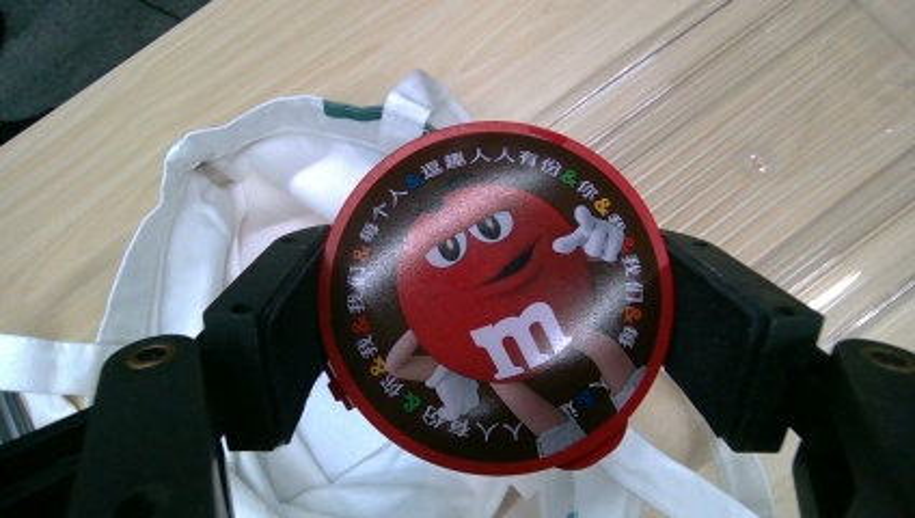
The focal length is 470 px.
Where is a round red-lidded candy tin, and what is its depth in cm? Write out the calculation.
Position in the image: (497, 285)
Edge pixels: (320, 298), (672, 298)
Apparent size = 672 - 320 = 352 px
True size ≈ 6.5 cm
Depth = focal length × true size / apparent size = 470 × 6.5 / 352 = 8.7 cm
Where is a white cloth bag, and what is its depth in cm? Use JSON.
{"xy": [264, 173], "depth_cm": 29.4}
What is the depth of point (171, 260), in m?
0.26
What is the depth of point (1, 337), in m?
0.20
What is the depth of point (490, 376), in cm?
8.4
